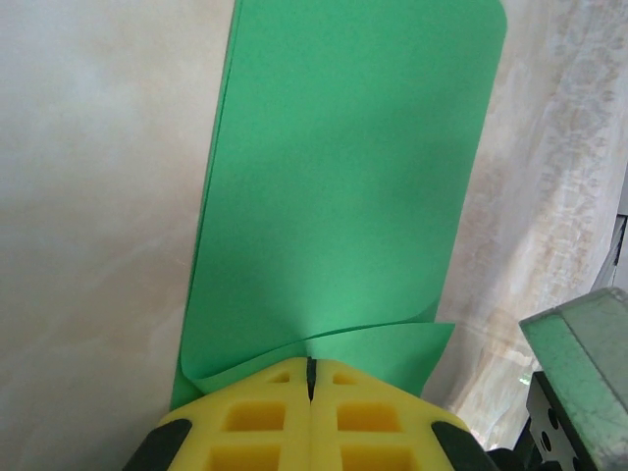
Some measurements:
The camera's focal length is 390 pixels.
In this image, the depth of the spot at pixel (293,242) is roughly 0.08 m.
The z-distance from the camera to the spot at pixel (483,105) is 0.13 m.
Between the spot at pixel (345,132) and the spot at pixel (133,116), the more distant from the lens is the spot at pixel (345,132).
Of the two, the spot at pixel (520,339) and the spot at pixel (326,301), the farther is the spot at pixel (520,339).
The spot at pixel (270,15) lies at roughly 0.07 m from the camera.
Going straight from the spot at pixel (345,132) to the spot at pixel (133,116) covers 0.05 m.
